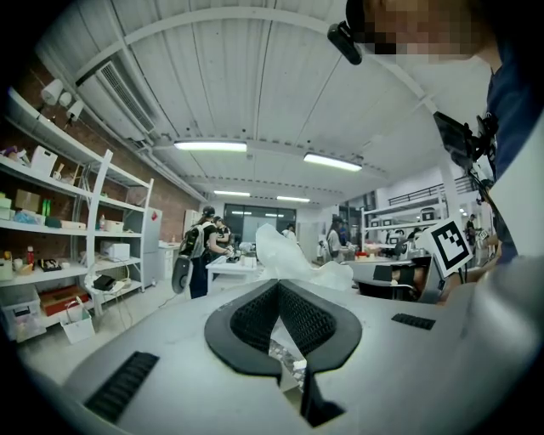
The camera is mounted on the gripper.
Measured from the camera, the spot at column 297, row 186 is 432 centimeters away.
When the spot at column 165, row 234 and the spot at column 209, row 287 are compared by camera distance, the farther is the spot at column 165, row 234.
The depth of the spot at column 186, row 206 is 413 centimeters.
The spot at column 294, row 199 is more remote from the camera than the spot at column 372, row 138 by 291 centimeters.
